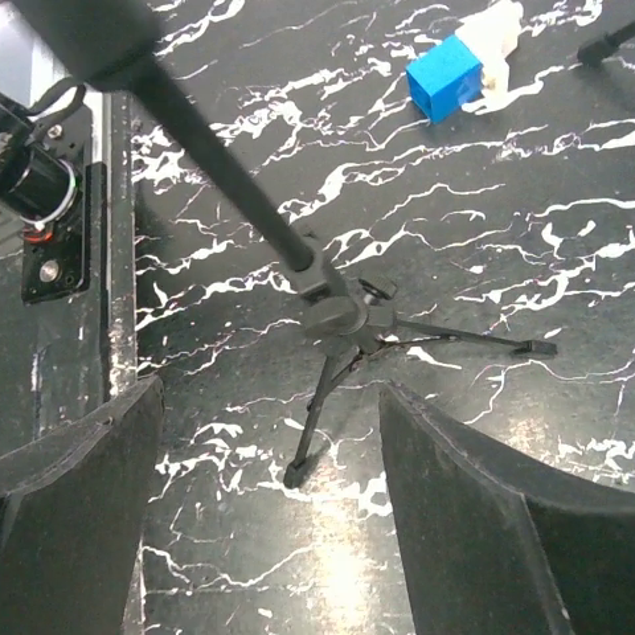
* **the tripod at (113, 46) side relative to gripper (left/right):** left
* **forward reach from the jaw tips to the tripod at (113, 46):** 1.4 centimeters
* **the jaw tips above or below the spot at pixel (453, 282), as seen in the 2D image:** below
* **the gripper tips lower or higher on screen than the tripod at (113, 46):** lower
